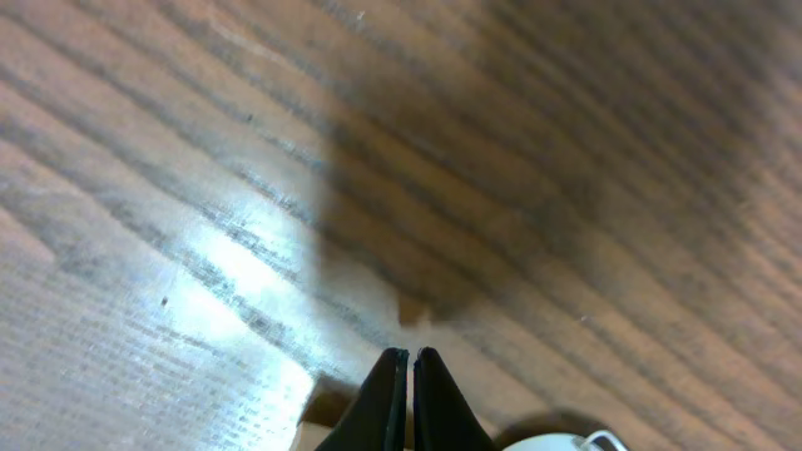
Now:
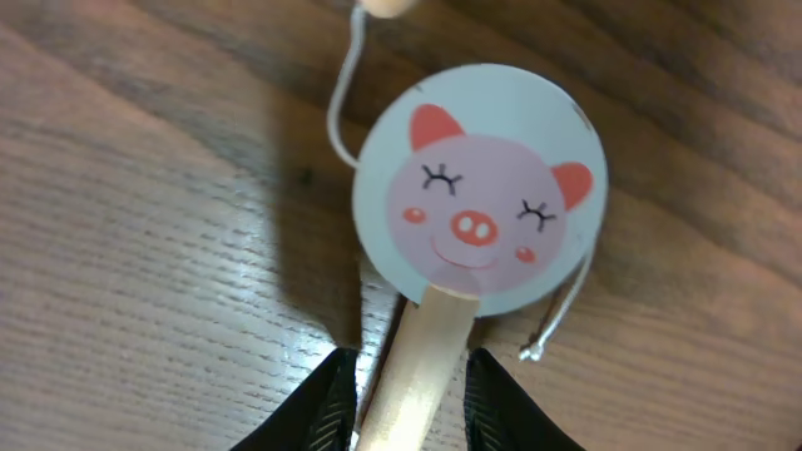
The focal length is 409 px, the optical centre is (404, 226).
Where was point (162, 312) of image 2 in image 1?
out of view
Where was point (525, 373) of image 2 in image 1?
out of view
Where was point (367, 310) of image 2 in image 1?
out of view
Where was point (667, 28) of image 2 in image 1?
[649, 352]
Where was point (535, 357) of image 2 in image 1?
out of view
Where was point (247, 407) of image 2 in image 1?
out of view
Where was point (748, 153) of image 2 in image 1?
[689, 435]
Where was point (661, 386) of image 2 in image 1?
out of view
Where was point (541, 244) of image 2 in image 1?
out of view
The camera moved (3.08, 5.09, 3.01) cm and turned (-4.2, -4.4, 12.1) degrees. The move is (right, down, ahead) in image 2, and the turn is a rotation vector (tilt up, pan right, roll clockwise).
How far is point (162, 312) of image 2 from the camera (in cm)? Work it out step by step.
In image 1: out of view, so can't triangulate
Depth ~ 9.5 cm
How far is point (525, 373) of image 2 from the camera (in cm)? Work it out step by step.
In image 1: out of view, so can't triangulate
Depth ~ 10.7 cm
